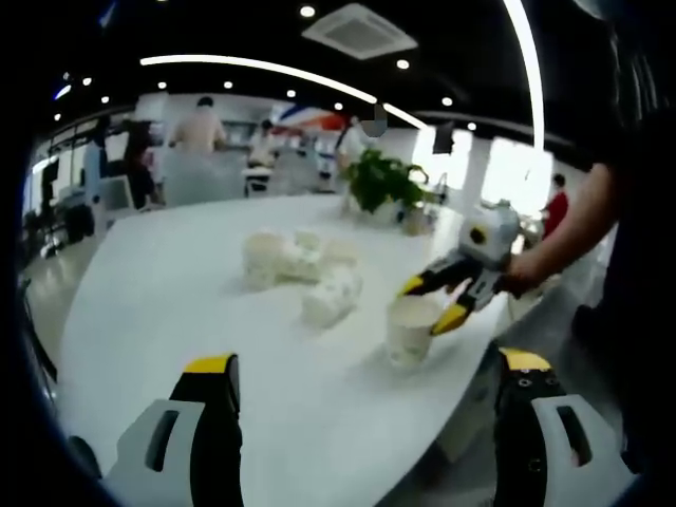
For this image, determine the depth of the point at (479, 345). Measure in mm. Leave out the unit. 328
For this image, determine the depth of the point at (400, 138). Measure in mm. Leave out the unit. 5157
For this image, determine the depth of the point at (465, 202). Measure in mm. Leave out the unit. 4839
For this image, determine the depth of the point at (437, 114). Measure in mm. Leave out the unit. 4031
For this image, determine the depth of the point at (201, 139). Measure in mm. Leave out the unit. 1602
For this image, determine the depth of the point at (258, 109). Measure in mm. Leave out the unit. 3821
